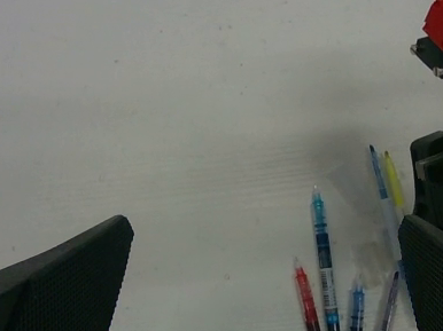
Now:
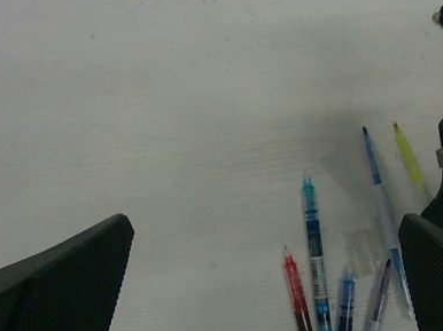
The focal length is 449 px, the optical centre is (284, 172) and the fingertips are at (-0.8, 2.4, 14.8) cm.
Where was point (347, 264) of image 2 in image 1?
[356, 276]
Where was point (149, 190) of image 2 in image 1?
[167, 205]
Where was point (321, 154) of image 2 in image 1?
[330, 171]
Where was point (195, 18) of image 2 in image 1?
[212, 45]
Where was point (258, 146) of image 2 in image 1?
[270, 163]
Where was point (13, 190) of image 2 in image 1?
[36, 204]
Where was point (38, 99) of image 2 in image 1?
[63, 119]
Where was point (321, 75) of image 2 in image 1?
[329, 97]
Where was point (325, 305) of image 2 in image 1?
[334, 315]
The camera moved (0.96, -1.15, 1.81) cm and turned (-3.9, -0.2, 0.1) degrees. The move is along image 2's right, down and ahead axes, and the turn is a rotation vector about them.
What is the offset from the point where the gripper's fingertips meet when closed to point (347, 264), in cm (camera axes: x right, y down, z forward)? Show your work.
In image 1: (356, 276)
Lens distortion: small
With the camera's turn undone = (356, 276) rotated by (3.9, 0.2, -0.1) degrees = (357, 244)
Disparity in y = 244 - 264 = -20 px
Pixels from centre = 244 - 172 = 72 px
Depth = (focal length × move down - pixels from centre × move ahead) / disparity = (449 × (-1.15) - 72 × 1.81) / (-20) = (-516.35 - 130.32) / (-20) = -646.67 / (-20) = 32.3 cm
Right of the camera = (x - centre x) × depth / focal length = (347 - 284) × 32.3 / 449 = 4.5 cm
Down from the camera = (y - centre y) × depth / focal length = (264 - 172) × 32.3 / 449 = 6.6 cm
From the fingertips = (right, down, depth) - fingertips = (4.5, 6.6, 32.3) - (-0.8, 2.4, 14.8) = (5.3, 4.2, 17.5) cm
Would the fingertips close on that exact spot? no
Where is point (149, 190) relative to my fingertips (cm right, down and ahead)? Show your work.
In image 1: (167, 205)
Lens distortion: small
With the camera's turn undone = (167, 205) rotated by (3.9, 0.2, -0.1) degrees = (169, 175)
Disparity in x = 169 - 149 = 20 px
Pixels from centre = 169 - 284 = -115 px
Depth = (focal length × move right - pixels from centre × move ahead) / disparity = (449 × 0.96 - (-115) × 1.81) / 20 = (431.04 - (-208.15)) / 20 = 639.19 / 20 = 32.0 cm
Right of the camera = (x - centre x) × depth / focal length = (149 - 284) × 32.0 / 449 = -9.6 cm
Down from the camera = (y - centre y) × depth / focal length = (190 - 172) × 32.0 / 449 = 1.3 cm
From the fingertips = (right, down, depth) - fingertips = (-9.6, 1.3, 32.0) - (-0.8, 2.4, 14.8) = (-8.8, -1.1, 17.2) cm
Would the fingertips close on that exact spot? no
